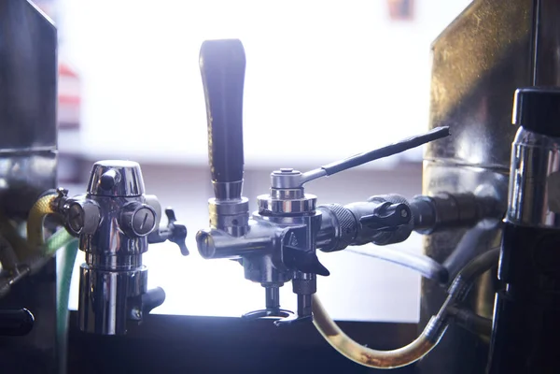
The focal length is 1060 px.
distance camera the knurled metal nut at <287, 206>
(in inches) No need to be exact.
about 28 inches
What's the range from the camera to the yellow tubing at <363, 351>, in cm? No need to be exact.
about 85 centimetres
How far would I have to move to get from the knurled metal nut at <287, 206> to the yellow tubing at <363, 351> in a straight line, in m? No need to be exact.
about 0.19 metres
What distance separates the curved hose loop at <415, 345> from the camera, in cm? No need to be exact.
about 83 centimetres
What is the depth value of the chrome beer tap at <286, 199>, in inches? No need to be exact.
about 28 inches
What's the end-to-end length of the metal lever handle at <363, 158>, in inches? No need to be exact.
about 5 inches
